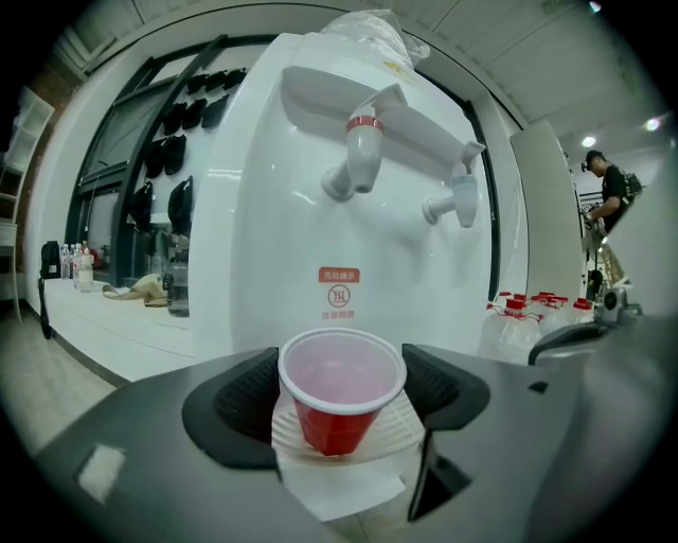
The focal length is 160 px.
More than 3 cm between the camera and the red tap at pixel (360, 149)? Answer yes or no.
yes
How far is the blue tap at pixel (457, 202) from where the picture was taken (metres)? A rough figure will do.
Looks like 0.12 m.
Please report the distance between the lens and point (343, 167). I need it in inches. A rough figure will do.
It's about 4 in away.
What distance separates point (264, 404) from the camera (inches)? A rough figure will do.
Point (264, 404) sits about 3 in away.
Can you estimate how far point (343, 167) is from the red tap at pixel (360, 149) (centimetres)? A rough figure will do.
3 cm
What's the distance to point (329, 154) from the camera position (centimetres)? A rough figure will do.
Roughly 12 cm from the viewpoint.
